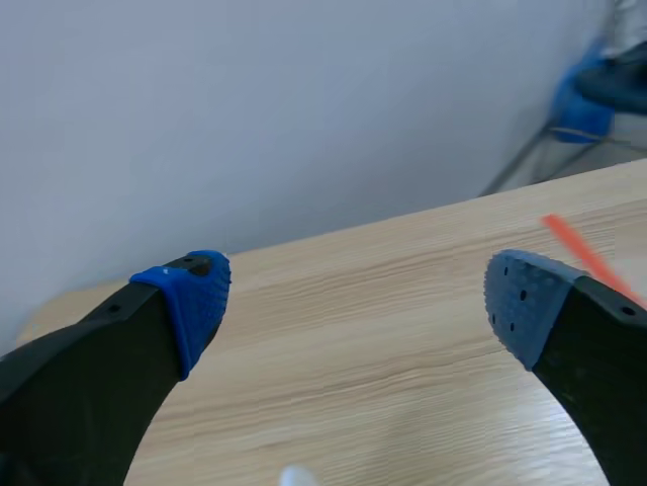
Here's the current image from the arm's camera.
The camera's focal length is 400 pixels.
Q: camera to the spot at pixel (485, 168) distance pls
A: 128.9 cm
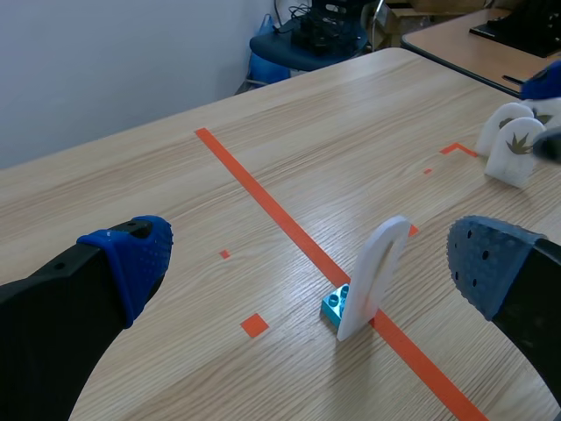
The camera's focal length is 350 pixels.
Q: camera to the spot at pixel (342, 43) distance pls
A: 151.4 cm
